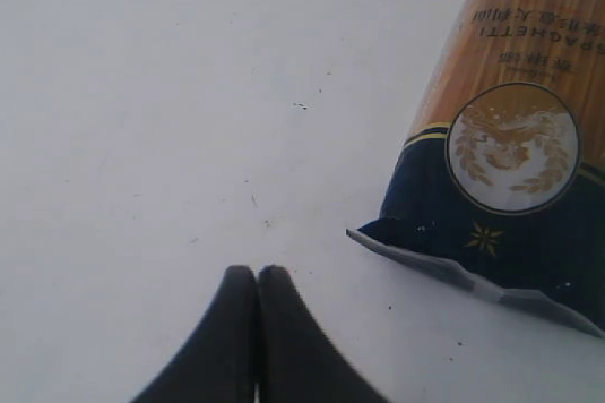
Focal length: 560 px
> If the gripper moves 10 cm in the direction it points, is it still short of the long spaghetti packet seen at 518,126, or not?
Yes
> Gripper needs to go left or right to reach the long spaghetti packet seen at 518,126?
Right
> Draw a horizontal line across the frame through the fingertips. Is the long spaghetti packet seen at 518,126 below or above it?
Above
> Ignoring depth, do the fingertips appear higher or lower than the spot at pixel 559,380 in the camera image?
Higher
